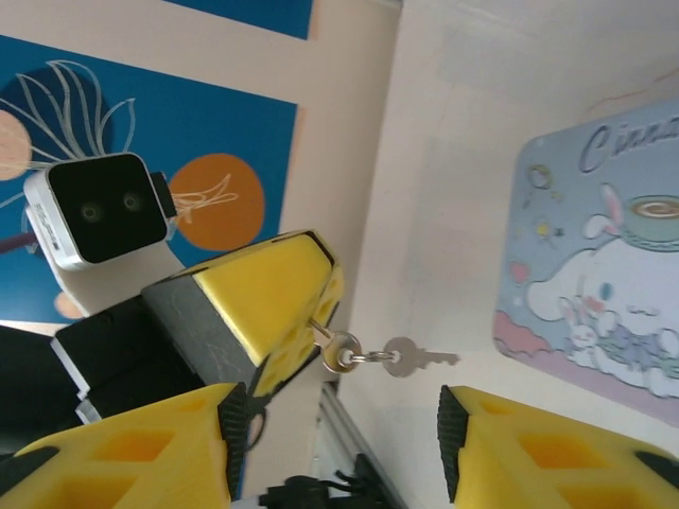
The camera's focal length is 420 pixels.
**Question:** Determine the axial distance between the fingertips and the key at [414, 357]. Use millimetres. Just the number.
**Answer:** 315

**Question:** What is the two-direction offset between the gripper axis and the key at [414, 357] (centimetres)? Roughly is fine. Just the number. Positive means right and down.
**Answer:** 9, 26

